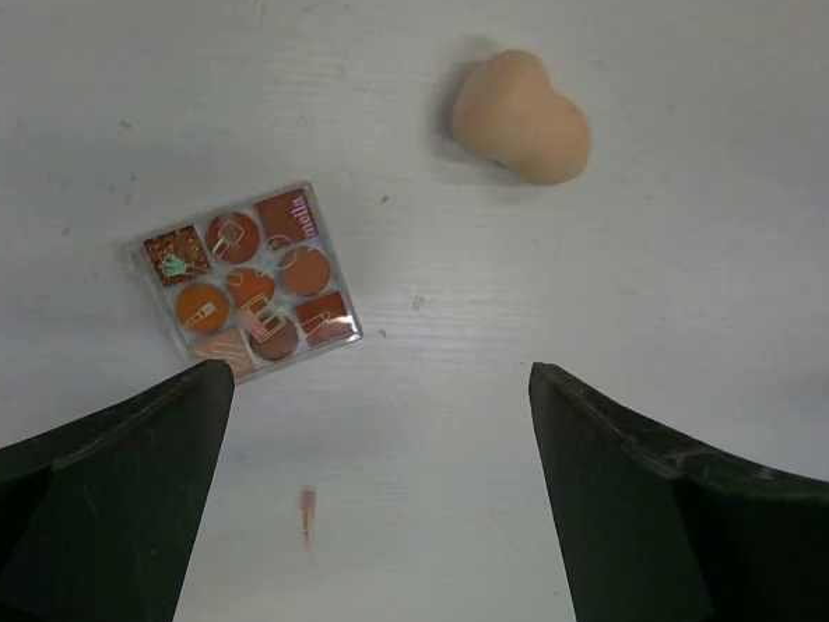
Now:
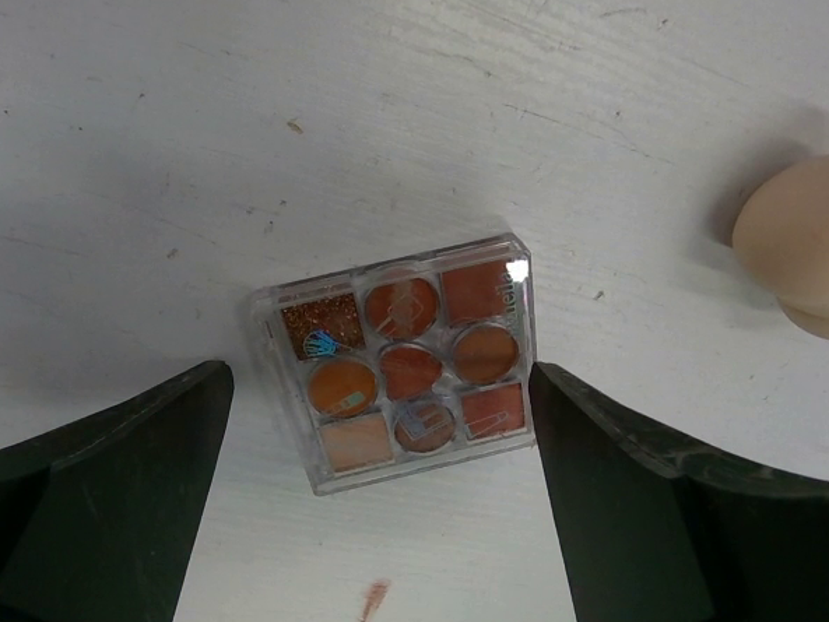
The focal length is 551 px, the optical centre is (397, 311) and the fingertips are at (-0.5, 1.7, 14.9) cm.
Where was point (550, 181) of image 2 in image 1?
[314, 125]
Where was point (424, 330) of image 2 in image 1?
[253, 253]
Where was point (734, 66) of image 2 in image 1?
[408, 22]
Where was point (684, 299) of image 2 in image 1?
[449, 190]
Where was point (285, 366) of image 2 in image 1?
[157, 297]
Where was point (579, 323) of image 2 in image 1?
[375, 227]
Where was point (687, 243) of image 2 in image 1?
[431, 148]
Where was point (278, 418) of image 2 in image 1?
[159, 343]
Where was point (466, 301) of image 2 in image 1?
[276, 224]
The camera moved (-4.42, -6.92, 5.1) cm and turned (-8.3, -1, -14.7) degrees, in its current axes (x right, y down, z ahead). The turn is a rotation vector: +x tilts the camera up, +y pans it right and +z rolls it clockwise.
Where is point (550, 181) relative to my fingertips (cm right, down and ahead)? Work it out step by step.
Same point in image 1: (314, 125)
Lens distortion: small
Without the rotation = (314, 125) rotated by (8.3, 1, 14.7) degrees = (382, 17)
Disparity in x = 382 - 550 = -168 px
Pixels from centre = 382 - 397 = -15 px
Depth = (focal length × move right - pixels from centre × move ahead) / disparity = (551 × (-4.42) - (-15) × 5.1) / (-168) = (-2435.42 - (-76.5)) / (-168) = -2358.92 / (-168) = 14.0 cm
Right of the camera = (x - centre x) × depth / focal length = (550 - 397) × 14.0 / 551 = 3.9 cm
Down from the camera = (y - centre y) × depth / focal length = (181 - 311) × 14.0 / 551 = -3.3 cm
From the fingertips = (right, down, depth) - fingertips = (3.9, -3.3, 14.0) - (-0.5, 1.7, 14.9) = (4.4, -5.0, -0.9) cm
Between the fingers? no
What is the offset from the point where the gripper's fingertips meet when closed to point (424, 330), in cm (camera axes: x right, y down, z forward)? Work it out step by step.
Same point in image 1: (253, 253)
Lens distortion: small
Without the rotation = (253, 253) rotated by (8.3, 1, 14.7) degrees = (289, 137)
Disparity in y = 137 - 330 = -193 px
Pixels from centre = 137 - 311 = -174 px
Depth = (focal length × move down - pixels from centre × move ahead) / disparity = (551 × (-6.92) - (-174) × 5.1) / (-193) = (-3812.92 - (-887.4)) / (-193) = -2925.52 / (-193) = 15.2 cm
Right of the camera = (x - centre x) × depth / focal length = (424 - 397) × 15.2 / 551 = 0.7 cm
Down from the camera = (y - centre y) × depth / focal length = (330 - 311) × 15.2 / 551 = 0.5 cm
From the fingertips = (right, down, depth) - fingertips = (0.7, 0.5, 15.2) - (-0.5, 1.7, 14.9) = (1.2, -1.2, 0.3) cm
Between the fingers? maybe
